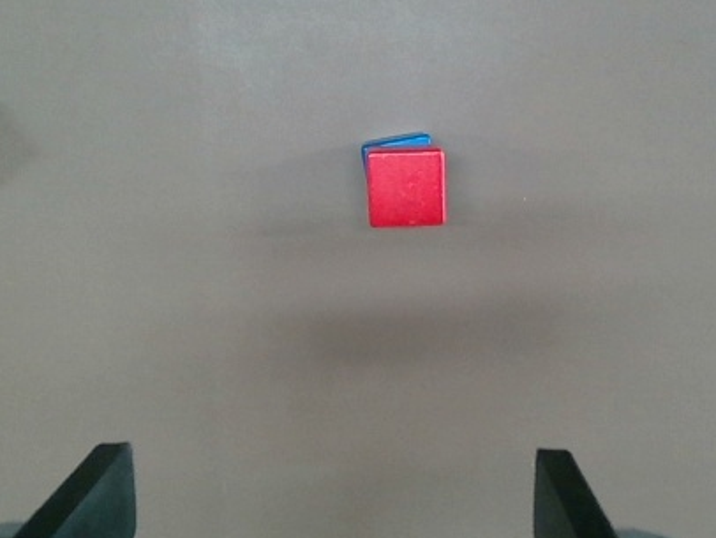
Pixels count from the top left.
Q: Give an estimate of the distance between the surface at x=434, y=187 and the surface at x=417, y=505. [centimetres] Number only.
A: 30.6
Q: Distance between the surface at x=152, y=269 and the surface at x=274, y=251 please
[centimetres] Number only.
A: 9.9
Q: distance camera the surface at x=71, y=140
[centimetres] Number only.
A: 53.1
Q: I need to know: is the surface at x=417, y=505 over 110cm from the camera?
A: no
